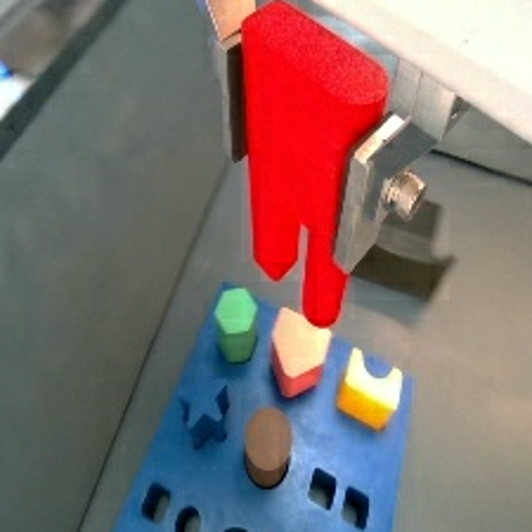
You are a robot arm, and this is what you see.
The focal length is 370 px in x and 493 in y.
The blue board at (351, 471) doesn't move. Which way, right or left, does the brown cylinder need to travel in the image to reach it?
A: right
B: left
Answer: A
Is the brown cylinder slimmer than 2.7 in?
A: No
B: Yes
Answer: B
